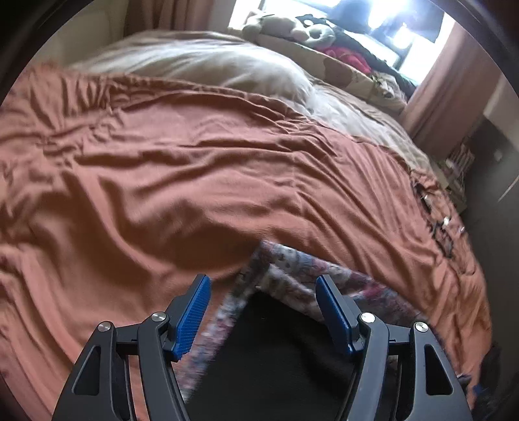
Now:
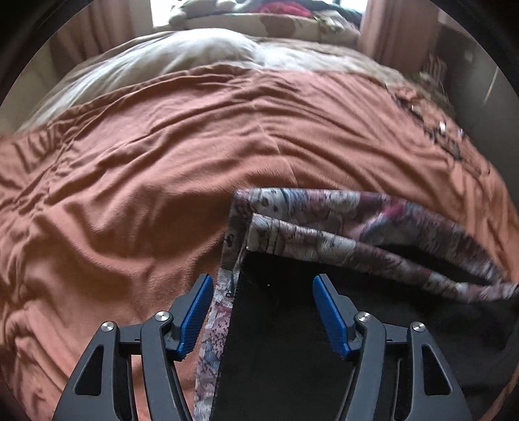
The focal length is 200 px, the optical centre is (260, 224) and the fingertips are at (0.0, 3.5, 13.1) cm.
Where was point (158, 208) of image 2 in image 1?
[193, 227]
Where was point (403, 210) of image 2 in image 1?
[379, 293]
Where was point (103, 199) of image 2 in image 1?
[143, 194]
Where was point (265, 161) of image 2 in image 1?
[289, 218]
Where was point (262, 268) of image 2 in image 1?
[264, 304]
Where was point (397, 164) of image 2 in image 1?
[390, 253]
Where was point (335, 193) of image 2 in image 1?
[334, 266]
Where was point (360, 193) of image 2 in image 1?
[352, 271]
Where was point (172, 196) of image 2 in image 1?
[208, 222]
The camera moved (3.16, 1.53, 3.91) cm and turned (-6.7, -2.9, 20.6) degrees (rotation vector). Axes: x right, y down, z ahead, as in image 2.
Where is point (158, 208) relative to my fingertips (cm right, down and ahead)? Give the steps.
Same point in image 1: (193, 227)
Lens distortion: too large to triangulate
Estimated depth: about 15.6 cm
Right of the camera: about -8.8 cm
Down from the camera: about -1.4 cm
Offset = (right, down, depth) - fingertips = (-8.8, -1.4, 15.6) - (0.0, 3.5, 13.1) = (-8.8, -4.9, 2.5) cm
Would the fingertips close on that exact spot? no
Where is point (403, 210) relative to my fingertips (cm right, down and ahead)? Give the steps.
Same point in image 1: (379, 293)
Lens distortion: too large to triangulate
Estimated depth: about 14.6 cm
Right of the camera: about 12.8 cm
Down from the camera: about -1.2 cm
Offset = (right, down, depth) - fingertips = (12.8, -1.2, 14.6) - (0.0, 3.5, 13.1) = (12.8, -4.7, 1.5) cm
Would the fingertips close on that exact spot? no
